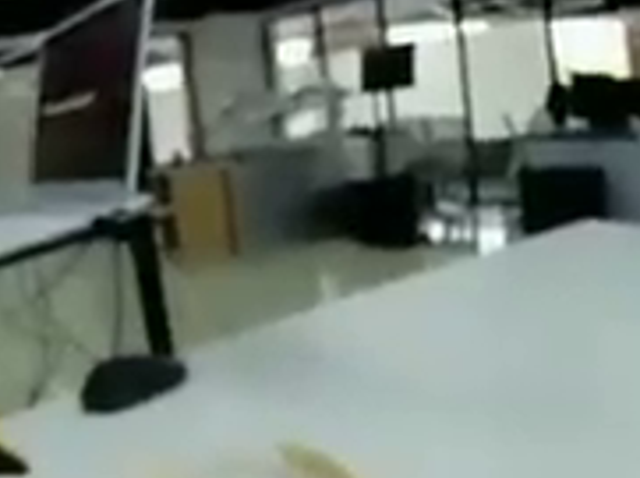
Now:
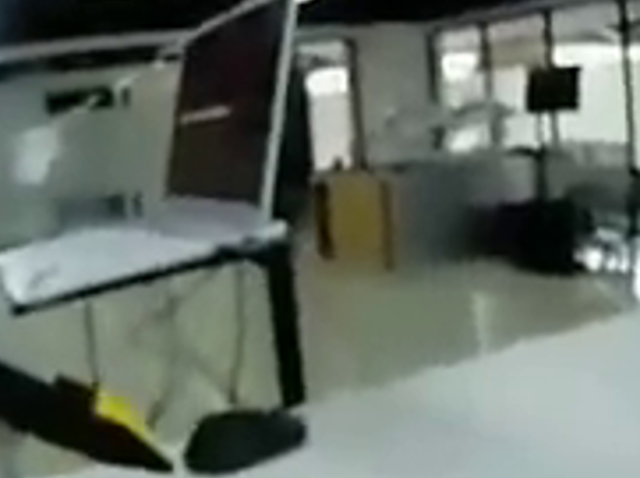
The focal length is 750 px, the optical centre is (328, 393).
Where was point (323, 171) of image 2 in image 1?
[163, 165]
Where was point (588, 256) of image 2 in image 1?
[431, 228]
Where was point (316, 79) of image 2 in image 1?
[152, 76]
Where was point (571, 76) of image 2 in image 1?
[405, 54]
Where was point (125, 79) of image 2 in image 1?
out of view
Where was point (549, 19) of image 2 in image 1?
[381, 0]
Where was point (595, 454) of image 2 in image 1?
[443, 360]
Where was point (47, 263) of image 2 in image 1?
out of view
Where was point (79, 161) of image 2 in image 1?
out of view
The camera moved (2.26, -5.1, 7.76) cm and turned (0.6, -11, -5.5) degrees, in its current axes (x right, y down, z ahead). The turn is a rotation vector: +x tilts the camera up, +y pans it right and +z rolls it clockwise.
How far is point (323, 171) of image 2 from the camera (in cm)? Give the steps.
Same point in image 1: (163, 165)
Lens distortion: too large to triangulate
Depth: about 529.3 cm
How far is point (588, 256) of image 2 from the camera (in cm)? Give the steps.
Same point in image 1: (431, 228)
Lens distortion: too large to triangulate
Depth: about 478.4 cm
